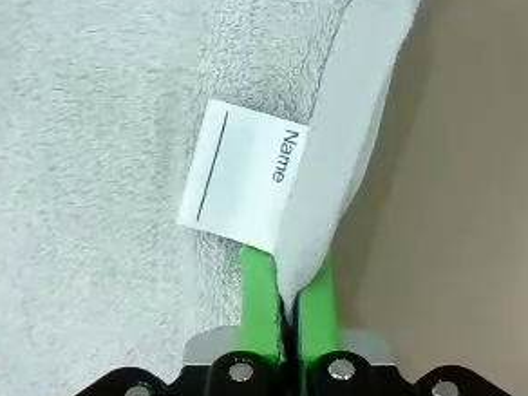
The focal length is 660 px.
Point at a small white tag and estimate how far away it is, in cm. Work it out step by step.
Position in the image: (246, 156)
Edge pixels: (223, 236), (259, 113)
Apparent size = sqrt((259 - 223)^2 + (236 - 113)^2) = 128 px
Real size ≈ 2.9 cm
Distance from the camera = focal length * real size / apparent size = 660 * 2.9 / 128 = 15.0 cm
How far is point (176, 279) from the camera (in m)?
0.17
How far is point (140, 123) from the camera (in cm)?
16.9
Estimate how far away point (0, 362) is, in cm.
19.1
